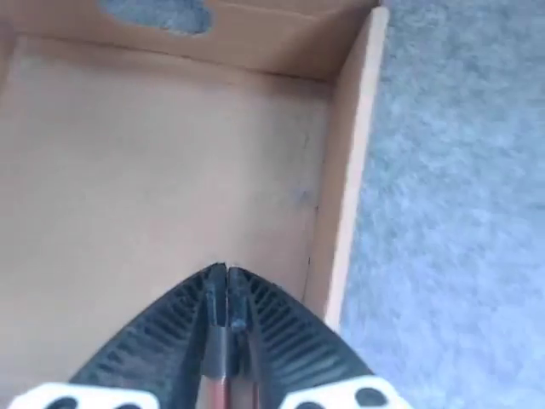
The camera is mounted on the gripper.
camera range to the thin copper-grey shank seen at (216, 359): 11.6 centimeters
sensor-to-brown cardboard box seen at (349, 169) distance: 13.0 centimeters
depth at pixel (88, 396): 7.4 centimeters
d(the thin copper-grey shank seen at (216, 359), pixel (184, 54)): 14.8 centimeters
depth of pixel (139, 302): 20.0 centimeters
straight-line distance the brown cardboard box seen at (349, 169) to pixel (88, 396): 9.6 centimeters
